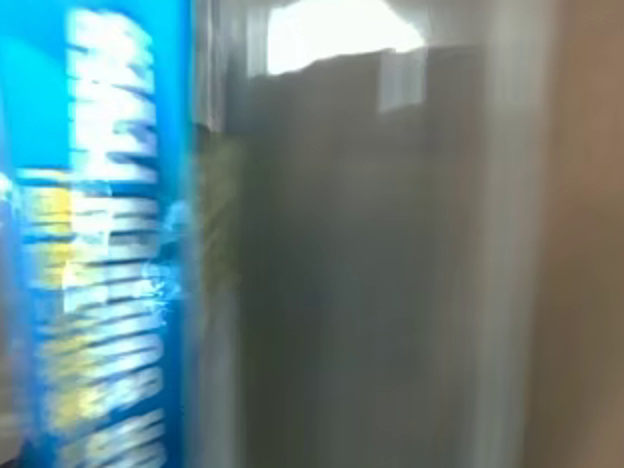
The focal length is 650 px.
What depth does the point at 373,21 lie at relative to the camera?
0.22m

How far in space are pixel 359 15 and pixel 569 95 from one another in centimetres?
10.6

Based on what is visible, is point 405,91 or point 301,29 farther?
point 405,91

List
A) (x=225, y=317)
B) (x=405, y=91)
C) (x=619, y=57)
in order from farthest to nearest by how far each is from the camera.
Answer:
(x=619, y=57) > (x=405, y=91) > (x=225, y=317)

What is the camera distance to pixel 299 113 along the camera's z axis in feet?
0.68

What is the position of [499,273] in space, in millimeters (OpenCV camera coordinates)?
(77, 16, 258)

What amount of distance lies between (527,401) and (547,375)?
1.6 cm

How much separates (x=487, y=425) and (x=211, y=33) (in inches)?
7.35

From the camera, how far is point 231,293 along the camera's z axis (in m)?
0.20

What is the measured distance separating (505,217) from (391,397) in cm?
8.5

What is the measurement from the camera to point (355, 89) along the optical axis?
216 mm

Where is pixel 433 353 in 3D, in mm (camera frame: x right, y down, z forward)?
(47, 46, 246)

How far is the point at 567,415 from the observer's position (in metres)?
0.29

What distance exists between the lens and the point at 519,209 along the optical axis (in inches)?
10.20

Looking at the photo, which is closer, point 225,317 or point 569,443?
point 225,317

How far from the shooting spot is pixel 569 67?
26.2 cm

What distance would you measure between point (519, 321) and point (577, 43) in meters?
0.12

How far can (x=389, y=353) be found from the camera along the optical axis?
23.6 cm

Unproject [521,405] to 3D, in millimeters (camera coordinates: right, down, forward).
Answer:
(92, 75, 274)

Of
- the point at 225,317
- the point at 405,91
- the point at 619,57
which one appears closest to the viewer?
the point at 225,317

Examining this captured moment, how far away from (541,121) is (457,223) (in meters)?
0.06

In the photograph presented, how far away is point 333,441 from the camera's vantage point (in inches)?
8.98
